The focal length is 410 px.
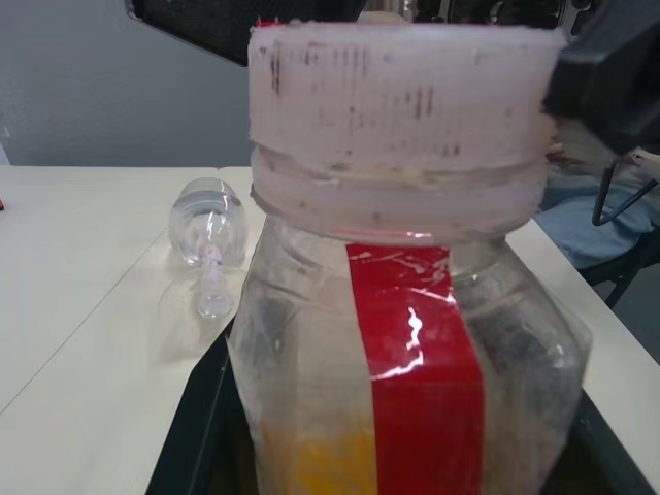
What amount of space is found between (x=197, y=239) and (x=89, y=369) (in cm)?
12.5

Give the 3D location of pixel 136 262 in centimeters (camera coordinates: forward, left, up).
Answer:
(38.5, 18.5, -1.2)

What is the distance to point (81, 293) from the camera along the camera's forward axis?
1.131ft

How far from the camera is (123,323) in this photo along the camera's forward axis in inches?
12.20

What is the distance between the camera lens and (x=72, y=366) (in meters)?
0.274

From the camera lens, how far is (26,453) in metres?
0.221

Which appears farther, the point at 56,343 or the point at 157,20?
the point at 56,343

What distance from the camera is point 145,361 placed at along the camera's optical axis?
276mm

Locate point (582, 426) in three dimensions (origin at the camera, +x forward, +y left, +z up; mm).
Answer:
(64, -40, -28)

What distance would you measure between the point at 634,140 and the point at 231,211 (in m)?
0.331

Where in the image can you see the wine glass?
[211, 233]

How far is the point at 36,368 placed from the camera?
27.2cm

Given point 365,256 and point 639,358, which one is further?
point 639,358

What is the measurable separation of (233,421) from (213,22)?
0.228ft

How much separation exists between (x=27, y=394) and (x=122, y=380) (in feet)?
0.186

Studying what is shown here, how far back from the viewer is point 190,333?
0.977 feet

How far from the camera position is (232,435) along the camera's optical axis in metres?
0.062
